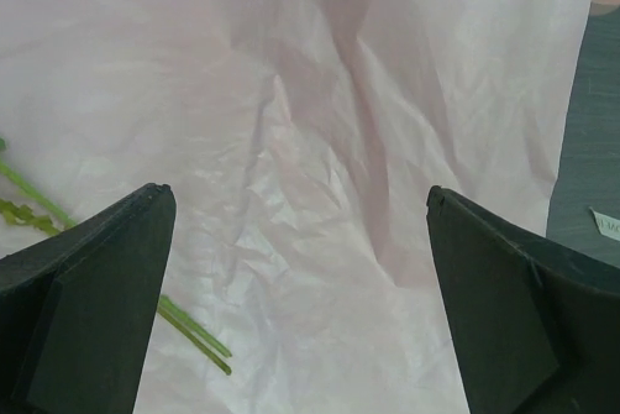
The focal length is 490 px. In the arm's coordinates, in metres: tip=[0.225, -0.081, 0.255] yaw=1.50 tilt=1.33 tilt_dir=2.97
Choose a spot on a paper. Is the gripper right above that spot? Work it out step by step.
Paper: pixel (303, 58)
Where the gripper would land: (181, 293)
Gap right in the image: about 0.080 m
Gap up in the image: about 0.198 m
Image right, in the arm's axes = (cos(yaw), sin(yaw)) = (cos(1.50), sin(1.50)) = (0.071, 0.997)
Image up, in the arm's axes = (-sin(yaw), cos(yaw)) = (-0.997, 0.071)
Move = gap right * image right + gap up * image up = 0.080 * (0.071, 0.997) + 0.198 * (-0.997, 0.071) = (-0.192, 0.094) m
Goal = tip + move = (0.225, -0.081) + (-0.192, 0.094) = (0.033, 0.013) m
Length of the move = sqrt((-0.192)^2 + 0.094^2) = 0.214 m
Lined up (within 0.02 m)? 0.214 >= 0.02, so no
